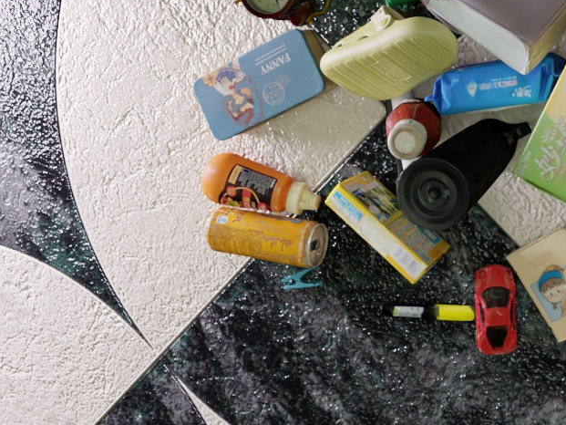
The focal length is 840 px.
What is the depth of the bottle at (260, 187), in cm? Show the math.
Edge pixels: (201, 176), (320, 198)
Actual span parallel to the image plane ≈ 15.1 cm
Apparent span = sqrt((320 - 201)^2 + (198 - 176)^2) = 121 px
Depth = focal length * actual span / apparent span = 840 * 15.1 / 121 = 104.8 cm
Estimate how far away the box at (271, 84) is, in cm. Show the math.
Edge pixels: (202, 111), (328, 48)
Actual span parallel to the image plane ≈ 17.3 cm
Apparent span = sqrt((328 - 202)^2 + (111 - 48)^2) = 141 px
Depth = focal length * actual span / apparent span = 840 * 17.3 / 141 = 103.1 cm
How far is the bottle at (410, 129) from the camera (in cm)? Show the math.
Edge pixels: (413, 99), (413, 159)
Actual span parallel to the image plane ≈ 6.3 cm
Apparent span = 159 - 99 = 60 px
Depth = focal length * actual span / apparent span = 840 * 6.3 / 60 = 88.2 cm
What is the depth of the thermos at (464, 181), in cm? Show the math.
Edge pixels: (524, 122), (420, 227)
Actual span parallel to the image plane ≈ 15.0 cm
Apparent span = sqrt((524 - 420)^2 + (227 - 122)^2) = 148 px
Depth = focal length * actual span / apparent span = 840 * 15.0 / 148 = 85.1 cm
